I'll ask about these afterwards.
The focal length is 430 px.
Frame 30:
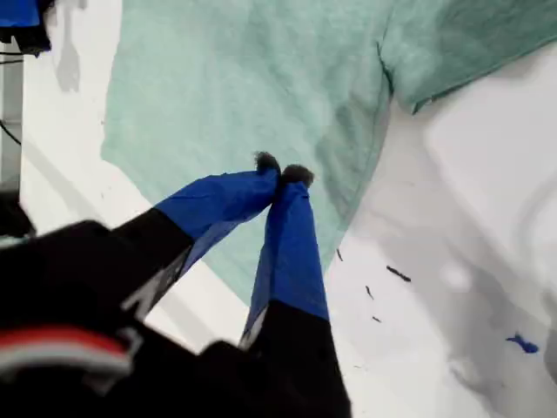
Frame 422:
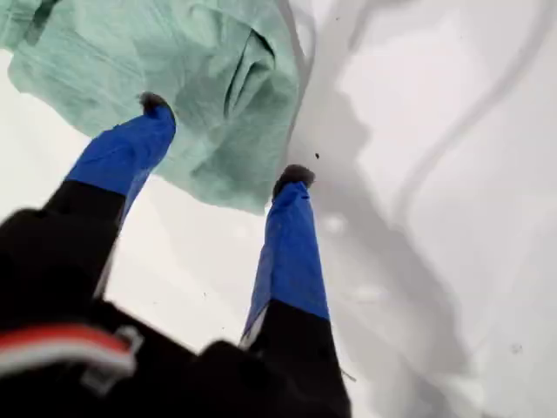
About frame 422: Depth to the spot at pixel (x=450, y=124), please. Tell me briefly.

Estimated at 19.8 cm.

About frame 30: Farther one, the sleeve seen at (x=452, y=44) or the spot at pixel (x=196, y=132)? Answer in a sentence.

That's the spot at pixel (x=196, y=132).

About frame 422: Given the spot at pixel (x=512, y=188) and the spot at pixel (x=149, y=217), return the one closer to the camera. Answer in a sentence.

It looks like the spot at pixel (x=512, y=188) is nearer.

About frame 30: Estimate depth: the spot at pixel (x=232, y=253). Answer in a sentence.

The camera is 34.3 cm from the spot at pixel (x=232, y=253).

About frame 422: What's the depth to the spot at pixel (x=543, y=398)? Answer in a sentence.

It's roughly 23.9 cm from the lens.

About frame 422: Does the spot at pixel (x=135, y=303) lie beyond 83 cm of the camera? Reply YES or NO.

NO

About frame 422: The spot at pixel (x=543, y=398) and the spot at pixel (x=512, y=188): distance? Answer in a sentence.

It's about 12.8 cm.

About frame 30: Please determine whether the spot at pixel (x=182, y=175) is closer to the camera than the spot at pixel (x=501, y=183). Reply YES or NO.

NO

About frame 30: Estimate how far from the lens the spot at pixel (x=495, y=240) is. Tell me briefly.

Roughly 21.9 cm.

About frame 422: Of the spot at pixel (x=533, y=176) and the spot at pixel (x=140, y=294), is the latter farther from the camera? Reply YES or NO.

YES

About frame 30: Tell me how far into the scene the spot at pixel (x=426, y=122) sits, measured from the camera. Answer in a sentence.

The camera is 22.6 cm from the spot at pixel (x=426, y=122).

